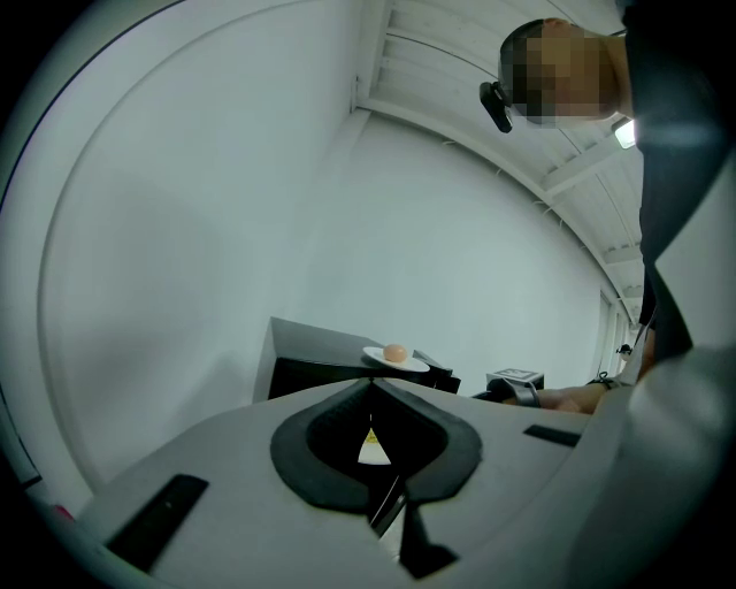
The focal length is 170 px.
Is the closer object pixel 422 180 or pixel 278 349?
pixel 278 349

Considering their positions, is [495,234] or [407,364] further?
[495,234]

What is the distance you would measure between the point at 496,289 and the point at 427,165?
3.579 feet

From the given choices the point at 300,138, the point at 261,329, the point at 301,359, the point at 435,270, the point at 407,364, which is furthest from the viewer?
the point at 435,270

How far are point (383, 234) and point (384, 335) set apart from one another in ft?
2.042

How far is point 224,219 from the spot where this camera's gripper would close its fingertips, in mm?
656

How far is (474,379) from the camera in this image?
106.9 cm

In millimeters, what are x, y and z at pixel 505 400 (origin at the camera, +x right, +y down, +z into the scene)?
(171, 134, 163)

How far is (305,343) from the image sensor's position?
0.321 m

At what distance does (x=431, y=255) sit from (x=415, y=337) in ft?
1.757

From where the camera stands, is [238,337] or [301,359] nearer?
[301,359]

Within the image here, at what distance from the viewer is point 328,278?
0.984 metres

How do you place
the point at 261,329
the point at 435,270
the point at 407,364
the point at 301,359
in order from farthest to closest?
the point at 435,270 → the point at 261,329 → the point at 407,364 → the point at 301,359

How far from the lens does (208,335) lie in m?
0.494

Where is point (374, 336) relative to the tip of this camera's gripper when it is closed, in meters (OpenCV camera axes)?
(0.025, 0.198, 0.894)

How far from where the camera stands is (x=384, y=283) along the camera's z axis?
1030 mm

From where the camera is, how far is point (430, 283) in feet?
3.509

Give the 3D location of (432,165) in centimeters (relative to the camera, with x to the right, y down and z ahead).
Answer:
(50.5, -101.4, 113.6)

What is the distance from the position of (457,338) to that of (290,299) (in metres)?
1.076

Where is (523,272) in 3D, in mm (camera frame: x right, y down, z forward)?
(1324, -187, 1188)

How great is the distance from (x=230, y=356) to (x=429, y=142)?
201.0cm

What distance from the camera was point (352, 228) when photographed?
1022mm

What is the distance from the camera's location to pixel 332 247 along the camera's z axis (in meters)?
0.997

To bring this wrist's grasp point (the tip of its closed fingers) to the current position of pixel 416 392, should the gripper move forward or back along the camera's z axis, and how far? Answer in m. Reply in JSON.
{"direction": "back", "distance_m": 0.020}

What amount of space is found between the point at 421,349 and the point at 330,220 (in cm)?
97.9

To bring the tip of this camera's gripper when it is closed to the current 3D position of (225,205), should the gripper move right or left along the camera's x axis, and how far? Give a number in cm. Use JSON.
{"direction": "left", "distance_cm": 46.5}

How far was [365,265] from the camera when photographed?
1.020 metres
